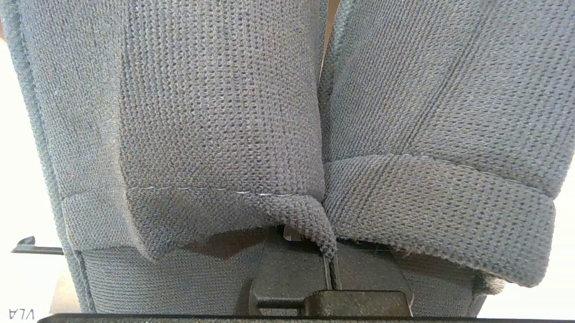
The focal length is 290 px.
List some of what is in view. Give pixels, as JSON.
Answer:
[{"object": "slippers", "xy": [224, 135]}]

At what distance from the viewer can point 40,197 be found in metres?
0.607
